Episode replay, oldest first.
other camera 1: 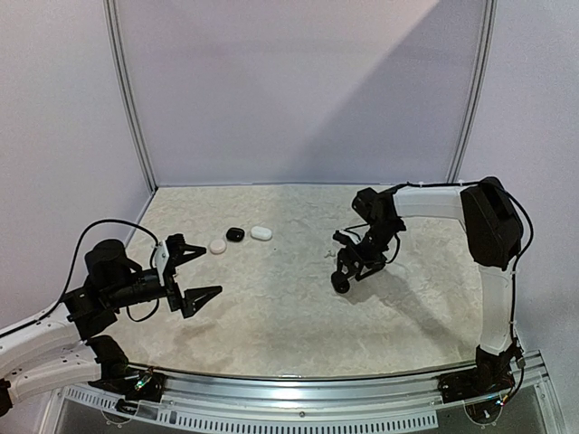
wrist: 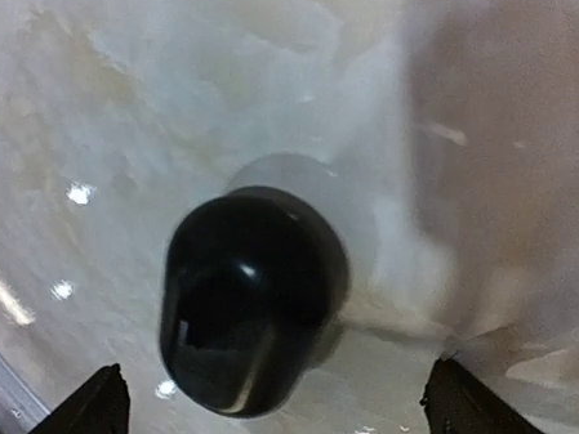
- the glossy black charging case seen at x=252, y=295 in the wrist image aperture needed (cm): 3.8
